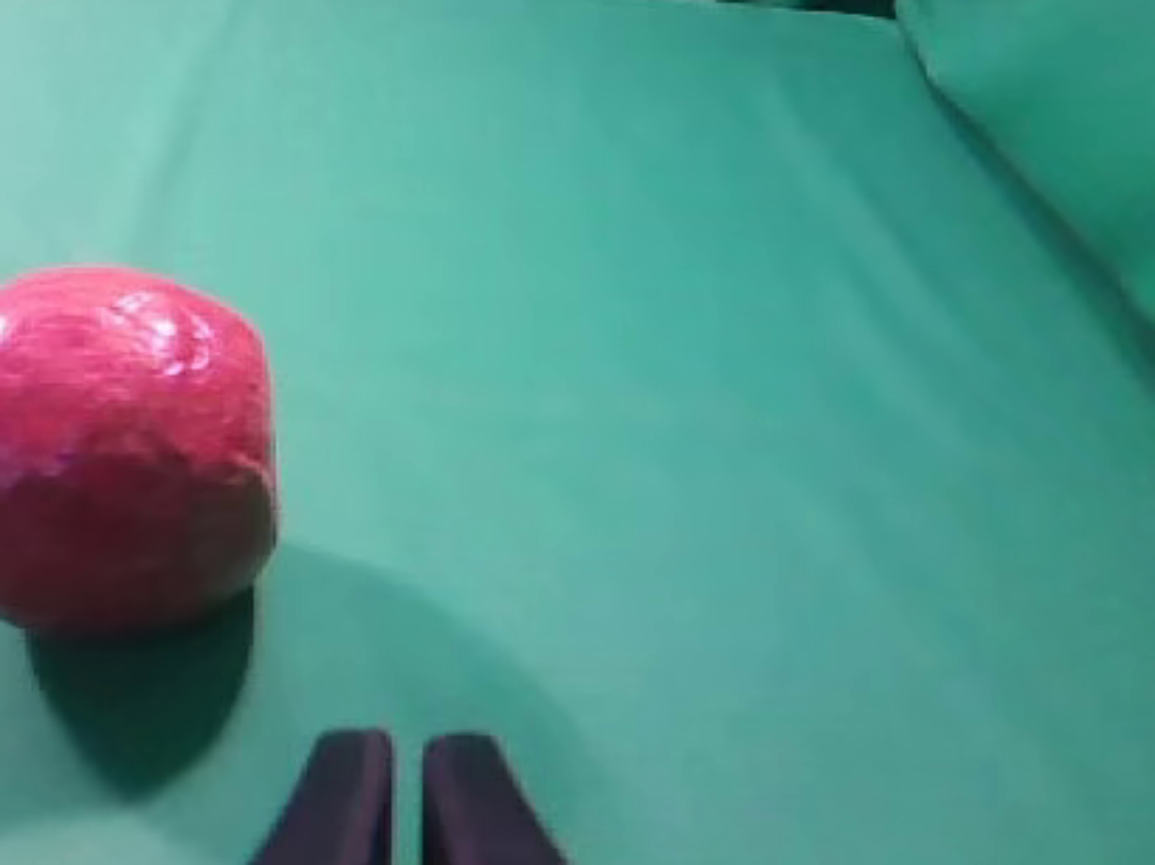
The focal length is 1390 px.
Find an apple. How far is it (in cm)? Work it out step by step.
Location: (105, 452)
Endpoints: (93, 270), (109, 636)
Span in pixels = √((109 - 93)² + (636 - 270)²) = 366 px
Actual span ≈ 7.6 cm
Depth = focal length · actual span / span in pixels = 1390 · 7.6 / 366 = 28.9 cm
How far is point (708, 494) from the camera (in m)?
0.372
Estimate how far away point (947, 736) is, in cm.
31.2
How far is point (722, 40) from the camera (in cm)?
63.0
